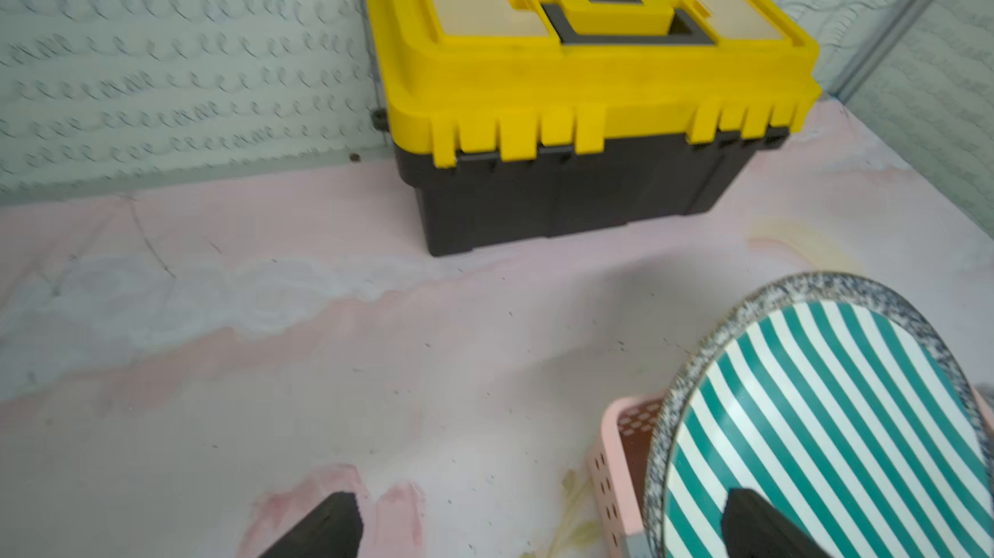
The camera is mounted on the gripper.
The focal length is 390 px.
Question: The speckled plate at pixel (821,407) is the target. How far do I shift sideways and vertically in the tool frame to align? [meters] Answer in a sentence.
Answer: The gripper should go 0.186 meters right and 0.090 meters down.

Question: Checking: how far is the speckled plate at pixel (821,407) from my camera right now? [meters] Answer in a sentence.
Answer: I'd estimate 0.256 meters.

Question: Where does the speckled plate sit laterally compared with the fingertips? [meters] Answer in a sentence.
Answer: It comes to 0.186 meters right.

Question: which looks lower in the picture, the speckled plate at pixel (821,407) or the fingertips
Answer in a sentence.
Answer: The fingertips are lower in the picture.

